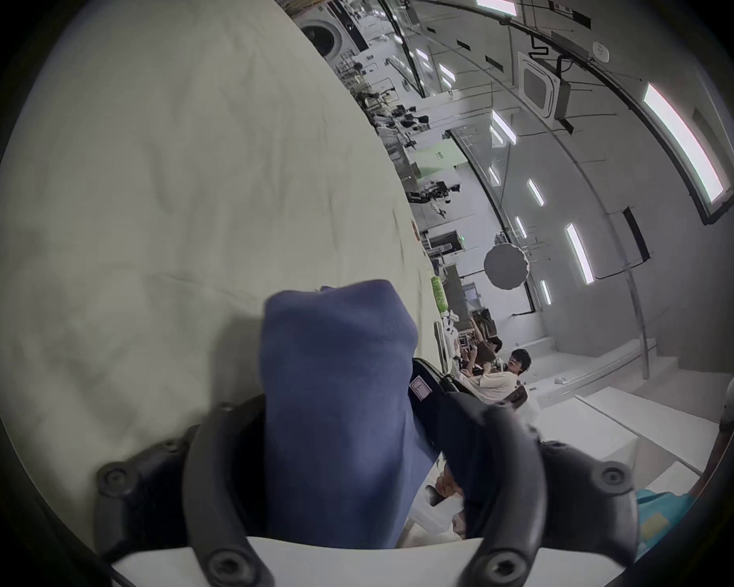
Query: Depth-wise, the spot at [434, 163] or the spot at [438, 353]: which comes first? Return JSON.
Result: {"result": "spot at [438, 353]"}
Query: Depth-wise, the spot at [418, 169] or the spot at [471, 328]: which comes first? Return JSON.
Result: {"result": "spot at [471, 328]"}
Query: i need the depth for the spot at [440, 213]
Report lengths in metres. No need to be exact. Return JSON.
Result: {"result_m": 4.5}
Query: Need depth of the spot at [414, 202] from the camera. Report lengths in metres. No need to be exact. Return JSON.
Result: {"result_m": 4.4}
